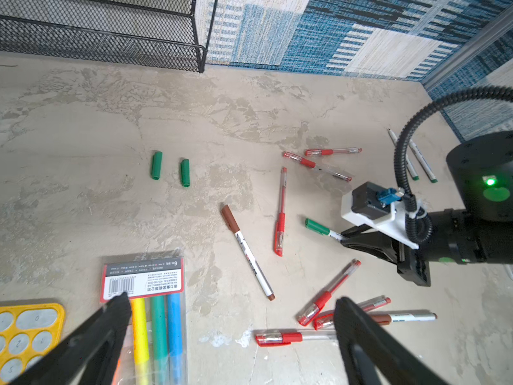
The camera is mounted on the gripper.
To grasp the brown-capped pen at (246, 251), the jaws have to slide right.
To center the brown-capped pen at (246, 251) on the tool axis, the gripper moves 2.0 cm right and 13.3 cm down.
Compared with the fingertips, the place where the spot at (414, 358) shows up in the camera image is lower.
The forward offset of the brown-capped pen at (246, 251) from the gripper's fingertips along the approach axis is 17.9 cm.
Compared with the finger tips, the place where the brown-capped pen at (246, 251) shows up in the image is higher.
